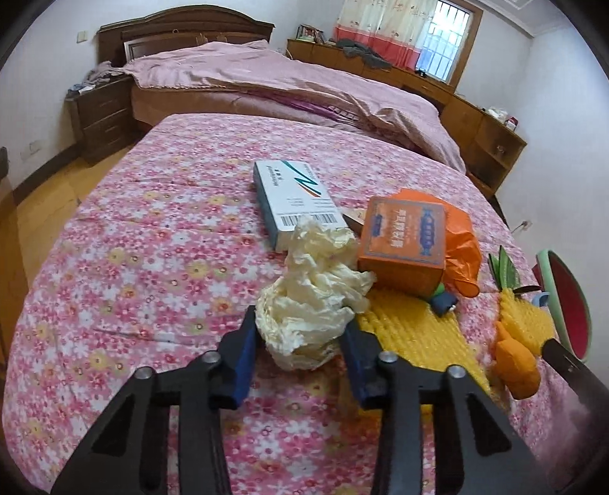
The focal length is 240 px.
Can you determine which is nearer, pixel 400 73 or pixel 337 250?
pixel 337 250

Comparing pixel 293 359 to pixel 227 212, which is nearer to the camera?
pixel 293 359

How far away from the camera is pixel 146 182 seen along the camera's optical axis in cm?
17.6

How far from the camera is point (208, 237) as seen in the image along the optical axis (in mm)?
151

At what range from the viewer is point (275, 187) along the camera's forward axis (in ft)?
0.550

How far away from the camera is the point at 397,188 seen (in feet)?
0.827

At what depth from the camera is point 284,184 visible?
6.78 inches

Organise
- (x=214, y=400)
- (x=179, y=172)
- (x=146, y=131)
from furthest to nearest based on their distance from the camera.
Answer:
(x=146, y=131) > (x=179, y=172) > (x=214, y=400)

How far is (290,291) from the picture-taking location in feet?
0.335

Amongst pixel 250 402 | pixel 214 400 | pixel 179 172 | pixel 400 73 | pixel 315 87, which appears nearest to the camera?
pixel 214 400

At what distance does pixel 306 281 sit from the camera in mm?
100

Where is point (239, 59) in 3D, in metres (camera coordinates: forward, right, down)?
(1.361, -0.501, -1.482)

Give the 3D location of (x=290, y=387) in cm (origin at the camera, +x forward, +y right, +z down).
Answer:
(10.2, -0.7, 6.9)

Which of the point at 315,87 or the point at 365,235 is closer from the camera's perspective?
the point at 365,235

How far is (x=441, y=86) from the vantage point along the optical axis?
213.4 centimetres

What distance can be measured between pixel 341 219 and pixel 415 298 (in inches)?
2.83

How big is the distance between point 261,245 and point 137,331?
0.318 ft

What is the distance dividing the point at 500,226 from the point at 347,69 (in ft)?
10.147

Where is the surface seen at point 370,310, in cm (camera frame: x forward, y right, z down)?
(11.5, 3.4, 3.2)

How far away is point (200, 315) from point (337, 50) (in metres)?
3.422

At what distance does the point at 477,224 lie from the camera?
25.6cm

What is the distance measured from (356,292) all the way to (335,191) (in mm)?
137

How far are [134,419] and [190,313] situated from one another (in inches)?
3.06
